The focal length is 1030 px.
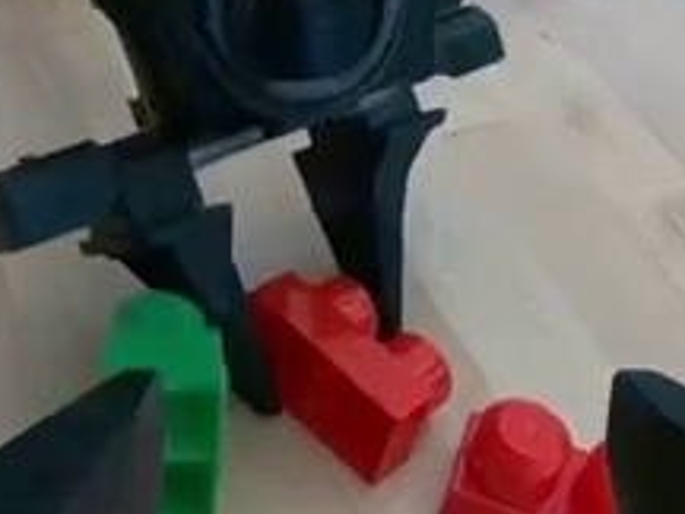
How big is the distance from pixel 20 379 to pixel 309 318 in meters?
0.095

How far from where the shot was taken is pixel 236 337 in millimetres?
312

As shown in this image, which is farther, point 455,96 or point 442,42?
point 455,96

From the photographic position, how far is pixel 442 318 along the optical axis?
36.6cm

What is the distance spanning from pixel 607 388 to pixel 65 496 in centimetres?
30.2

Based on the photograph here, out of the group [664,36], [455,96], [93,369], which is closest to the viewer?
[93,369]

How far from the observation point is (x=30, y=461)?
8.1 centimetres

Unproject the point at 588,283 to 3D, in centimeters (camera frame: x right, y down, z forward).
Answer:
(9.1, 1.0, 38.9)

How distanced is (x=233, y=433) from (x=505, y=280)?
12.2cm

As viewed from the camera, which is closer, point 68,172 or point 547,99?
point 68,172

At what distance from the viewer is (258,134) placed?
311 millimetres

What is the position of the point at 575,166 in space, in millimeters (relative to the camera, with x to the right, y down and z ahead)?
(97, -38, 436)

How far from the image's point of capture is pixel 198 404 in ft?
0.903

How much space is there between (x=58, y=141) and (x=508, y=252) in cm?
18.1

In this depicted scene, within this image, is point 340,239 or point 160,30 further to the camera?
point 340,239

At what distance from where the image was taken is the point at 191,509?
29.6cm

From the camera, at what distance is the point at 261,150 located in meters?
0.416

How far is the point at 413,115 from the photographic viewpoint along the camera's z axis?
1.089 ft

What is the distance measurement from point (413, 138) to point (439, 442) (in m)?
0.097

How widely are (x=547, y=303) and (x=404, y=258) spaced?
54 mm

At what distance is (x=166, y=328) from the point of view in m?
0.286

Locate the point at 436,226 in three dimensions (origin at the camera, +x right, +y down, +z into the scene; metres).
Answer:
(0.035, -0.012, 0.398)

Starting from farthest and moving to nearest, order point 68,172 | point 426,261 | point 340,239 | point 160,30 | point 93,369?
1. point 426,261
2. point 340,239
3. point 93,369
4. point 160,30
5. point 68,172
